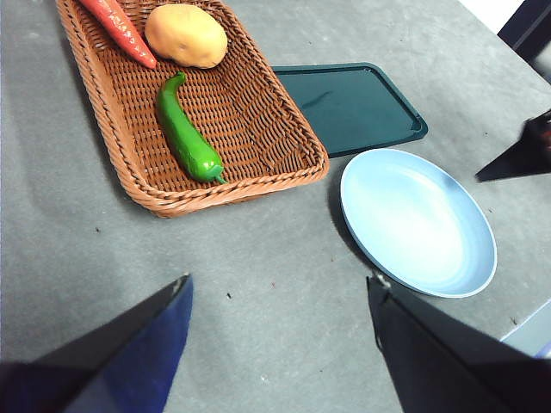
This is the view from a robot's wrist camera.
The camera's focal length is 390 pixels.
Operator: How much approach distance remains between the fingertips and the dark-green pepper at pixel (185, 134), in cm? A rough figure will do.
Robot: Approximately 25cm.
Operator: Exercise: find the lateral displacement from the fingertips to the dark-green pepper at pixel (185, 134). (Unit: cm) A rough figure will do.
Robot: Left by 9cm.
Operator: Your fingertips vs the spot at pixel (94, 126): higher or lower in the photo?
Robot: Lower.
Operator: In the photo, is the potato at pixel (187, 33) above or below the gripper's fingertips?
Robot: Above.
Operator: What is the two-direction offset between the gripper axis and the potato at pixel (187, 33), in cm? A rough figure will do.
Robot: Left by 10cm, up by 10cm.
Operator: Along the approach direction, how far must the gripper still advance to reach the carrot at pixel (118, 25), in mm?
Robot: Approximately 329mm.
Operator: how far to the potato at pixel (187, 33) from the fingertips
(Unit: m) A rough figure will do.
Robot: Approximately 0.37m.
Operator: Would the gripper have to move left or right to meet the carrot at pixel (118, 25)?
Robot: Left.
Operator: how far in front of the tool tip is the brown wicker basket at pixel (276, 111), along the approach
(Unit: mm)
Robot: Approximately 315mm.
